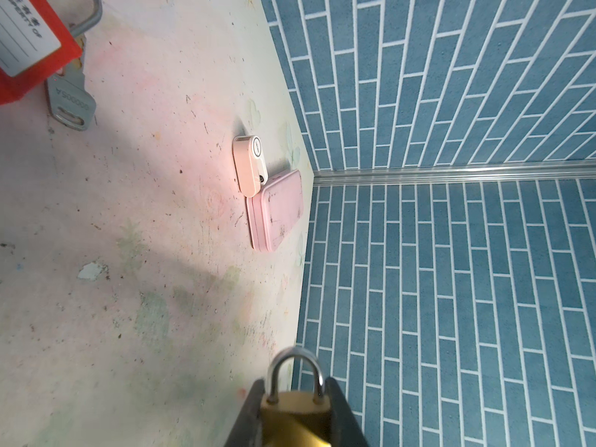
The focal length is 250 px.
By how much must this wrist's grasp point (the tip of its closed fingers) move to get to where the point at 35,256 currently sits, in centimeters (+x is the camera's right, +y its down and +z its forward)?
(-13.1, -4.3, 3.4)

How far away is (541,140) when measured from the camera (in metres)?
0.61

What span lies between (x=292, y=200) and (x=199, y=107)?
0.22m

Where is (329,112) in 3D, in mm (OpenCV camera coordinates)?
(71, -237, 603)

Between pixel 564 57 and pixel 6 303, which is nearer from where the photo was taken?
pixel 6 303

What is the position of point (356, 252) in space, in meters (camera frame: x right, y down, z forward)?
(0.168, 0.084, 0.723)

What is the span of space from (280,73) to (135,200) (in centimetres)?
38.3

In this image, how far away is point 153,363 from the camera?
191mm

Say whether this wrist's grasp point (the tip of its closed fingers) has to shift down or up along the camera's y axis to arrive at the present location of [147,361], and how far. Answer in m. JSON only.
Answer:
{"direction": "down", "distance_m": 0.043}

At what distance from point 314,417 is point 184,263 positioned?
0.20 m

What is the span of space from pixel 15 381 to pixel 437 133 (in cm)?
74.4

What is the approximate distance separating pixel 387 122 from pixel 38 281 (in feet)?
2.11

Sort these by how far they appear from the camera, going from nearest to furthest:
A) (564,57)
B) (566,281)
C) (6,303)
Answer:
(6,303), (564,57), (566,281)

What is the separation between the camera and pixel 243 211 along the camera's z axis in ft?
1.11

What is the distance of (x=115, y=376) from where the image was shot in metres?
0.16

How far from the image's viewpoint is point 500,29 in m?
0.42

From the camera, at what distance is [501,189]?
0.70 m

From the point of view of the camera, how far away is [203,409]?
9.97 inches

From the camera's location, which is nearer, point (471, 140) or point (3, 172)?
point (3, 172)

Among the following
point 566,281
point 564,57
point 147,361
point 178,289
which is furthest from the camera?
point 566,281

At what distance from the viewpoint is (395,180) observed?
765 millimetres

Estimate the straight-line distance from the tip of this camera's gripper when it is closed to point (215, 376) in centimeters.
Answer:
23.3

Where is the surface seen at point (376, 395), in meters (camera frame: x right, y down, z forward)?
(0.190, 0.391, 0.581)

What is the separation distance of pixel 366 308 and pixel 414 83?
19.40 inches

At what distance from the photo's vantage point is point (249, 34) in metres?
0.35

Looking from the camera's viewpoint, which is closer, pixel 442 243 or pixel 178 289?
pixel 178 289

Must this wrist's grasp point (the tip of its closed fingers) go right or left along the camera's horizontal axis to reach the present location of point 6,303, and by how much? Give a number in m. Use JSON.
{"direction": "left", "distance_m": 0.135}
